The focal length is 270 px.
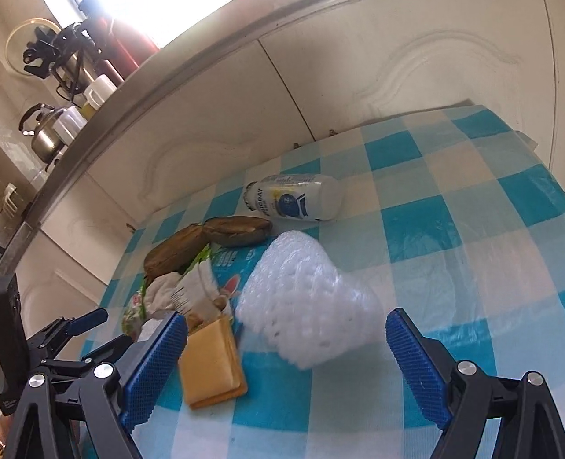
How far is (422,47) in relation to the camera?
0.772 ft

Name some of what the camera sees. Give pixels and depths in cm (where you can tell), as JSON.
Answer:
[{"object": "kettle", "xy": [45, 131]}, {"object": "tan packet", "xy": [212, 366], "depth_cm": 17.0}, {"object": "white foam fruit net", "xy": [310, 300]}]

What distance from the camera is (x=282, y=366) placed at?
6.55 inches

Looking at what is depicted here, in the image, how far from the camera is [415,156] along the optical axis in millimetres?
242

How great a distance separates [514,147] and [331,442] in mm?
289

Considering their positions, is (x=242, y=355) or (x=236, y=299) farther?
(x=236, y=299)

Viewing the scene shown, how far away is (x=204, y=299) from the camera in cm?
20.3

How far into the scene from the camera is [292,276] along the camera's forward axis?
0.134m

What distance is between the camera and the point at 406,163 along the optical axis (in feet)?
0.791

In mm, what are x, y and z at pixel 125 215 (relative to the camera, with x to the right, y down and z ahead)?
(-335, -33, 508)

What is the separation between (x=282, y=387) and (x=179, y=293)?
0.388ft

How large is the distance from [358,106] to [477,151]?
162 millimetres

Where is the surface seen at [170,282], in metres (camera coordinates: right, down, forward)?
(-0.110, 0.051, 0.247)

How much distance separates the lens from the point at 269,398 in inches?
6.04

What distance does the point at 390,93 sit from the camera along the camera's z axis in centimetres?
29.0

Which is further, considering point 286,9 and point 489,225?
point 286,9

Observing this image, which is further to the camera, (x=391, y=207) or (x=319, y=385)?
(x=391, y=207)

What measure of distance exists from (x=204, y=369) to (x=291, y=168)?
25.0cm
